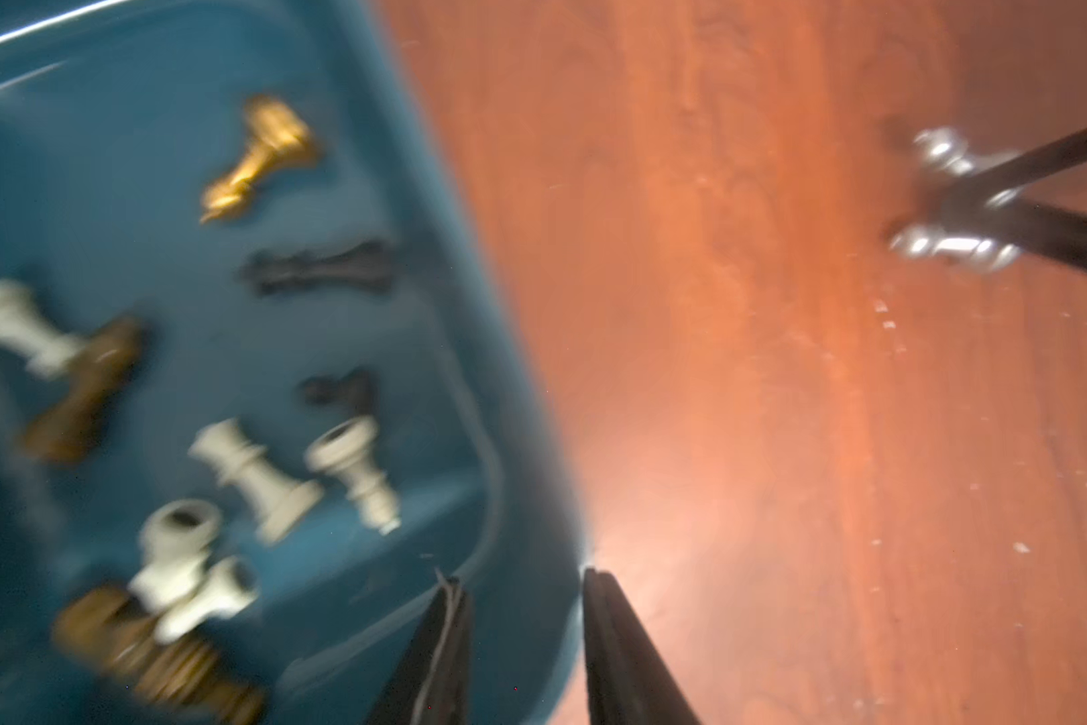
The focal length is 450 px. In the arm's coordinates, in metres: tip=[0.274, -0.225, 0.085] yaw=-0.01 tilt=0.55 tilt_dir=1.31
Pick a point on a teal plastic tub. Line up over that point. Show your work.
Teal plastic tub: at (92, 41)
Spot straight below the gripper: (505, 493)
Gap right in the picture ≈ -0.137 m
Gap up in the picture ≈ 0.143 m
Picture right, in the arm's axes = (cos(yaw), sin(yaw)) = (cos(-0.01), sin(-0.01)) = (1.000, -0.010)
Picture up, in the arm's axes = (-sin(yaw), cos(yaw)) = (0.010, 1.000)
Move = gap right × picture right + gap up × picture up = -0.137 × (1.000, -0.010) + 0.143 × (0.010, 1.000) = (-0.136, 0.144) m
New position = tip + move = (0.274, -0.225) + (-0.136, 0.144) = (0.138, -0.081) m
Length of the move = √((-0.136)² + 0.144²) = 0.198 m
Lined up to begin with (within 0.02 m)? 0.198 ≥ 0.02, so no
